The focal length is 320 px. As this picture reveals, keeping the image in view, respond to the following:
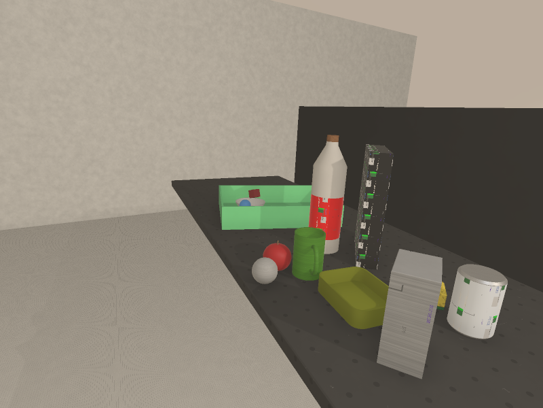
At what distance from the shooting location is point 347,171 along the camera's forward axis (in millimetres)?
1507

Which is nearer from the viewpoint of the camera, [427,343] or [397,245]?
[427,343]

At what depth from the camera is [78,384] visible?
145.4 cm

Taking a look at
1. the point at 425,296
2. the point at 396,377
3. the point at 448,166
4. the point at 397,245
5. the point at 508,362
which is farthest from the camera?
the point at 448,166

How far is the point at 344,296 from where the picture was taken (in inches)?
26.27

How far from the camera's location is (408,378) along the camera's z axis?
0.470 m

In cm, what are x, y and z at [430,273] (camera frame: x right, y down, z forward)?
(22.2, 9.6, 45.1)

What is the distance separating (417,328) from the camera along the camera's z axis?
1.492 feet

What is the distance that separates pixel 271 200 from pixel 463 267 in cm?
83.6

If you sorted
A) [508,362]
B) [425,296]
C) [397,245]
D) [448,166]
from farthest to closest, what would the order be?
1. [448,166]
2. [397,245]
3. [508,362]
4. [425,296]

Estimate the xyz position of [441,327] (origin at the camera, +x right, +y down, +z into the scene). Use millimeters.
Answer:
(309, 224, 588)

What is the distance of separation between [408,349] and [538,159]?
0.669 metres

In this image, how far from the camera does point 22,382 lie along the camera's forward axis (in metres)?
1.451

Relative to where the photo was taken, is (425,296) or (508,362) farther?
(508,362)

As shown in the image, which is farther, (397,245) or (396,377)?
(397,245)

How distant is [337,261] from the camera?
2.735 feet

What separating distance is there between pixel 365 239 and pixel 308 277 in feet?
0.568

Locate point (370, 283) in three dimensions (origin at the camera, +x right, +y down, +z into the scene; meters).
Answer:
(0.215, 0.172, 0.699)

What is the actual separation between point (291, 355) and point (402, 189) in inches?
34.96

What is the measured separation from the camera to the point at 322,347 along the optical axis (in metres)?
0.523

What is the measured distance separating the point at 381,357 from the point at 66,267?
2649 mm

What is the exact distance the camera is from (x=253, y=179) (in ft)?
5.875

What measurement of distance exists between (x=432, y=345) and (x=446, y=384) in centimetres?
8.2
